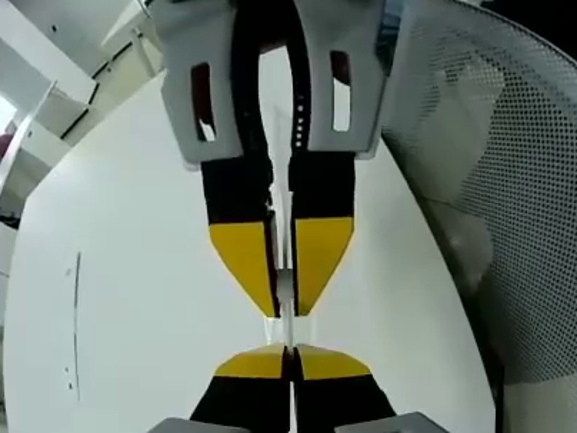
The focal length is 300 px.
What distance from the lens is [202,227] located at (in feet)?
1.261

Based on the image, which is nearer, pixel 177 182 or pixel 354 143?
pixel 354 143

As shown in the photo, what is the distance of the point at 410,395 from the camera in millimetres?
210

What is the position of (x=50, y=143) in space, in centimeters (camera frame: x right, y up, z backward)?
(-234.0, 68.8, -223.3)

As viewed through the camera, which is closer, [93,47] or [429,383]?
[429,383]

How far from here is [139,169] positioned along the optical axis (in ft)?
1.697

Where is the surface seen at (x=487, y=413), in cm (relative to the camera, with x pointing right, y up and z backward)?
(16.7, -16.8, -17.1)

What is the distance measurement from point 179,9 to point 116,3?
4784 mm

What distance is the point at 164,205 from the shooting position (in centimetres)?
43.8

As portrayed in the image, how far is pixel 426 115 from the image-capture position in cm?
25.9

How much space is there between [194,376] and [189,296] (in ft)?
0.325

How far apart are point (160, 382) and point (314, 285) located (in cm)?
31.2

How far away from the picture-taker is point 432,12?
0.190 m

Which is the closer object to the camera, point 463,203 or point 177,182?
point 463,203

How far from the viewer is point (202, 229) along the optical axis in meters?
0.383

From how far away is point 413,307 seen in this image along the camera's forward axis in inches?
9.53

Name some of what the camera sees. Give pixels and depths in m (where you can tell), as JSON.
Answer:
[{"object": "white desk", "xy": [136, 332], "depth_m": 0.361}, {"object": "clear plastic zip bag", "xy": [282, 325]}]

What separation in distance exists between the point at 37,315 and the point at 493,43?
0.915 meters
